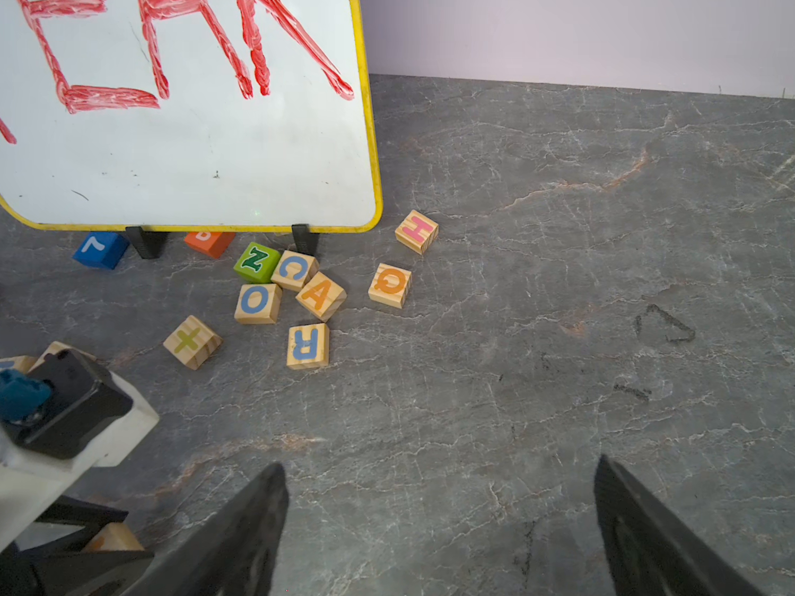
line length the block at [321, 296] to the white board at [175, 154]: 159 mm
depth reading for the white board: 293 mm
the block width: 34 mm
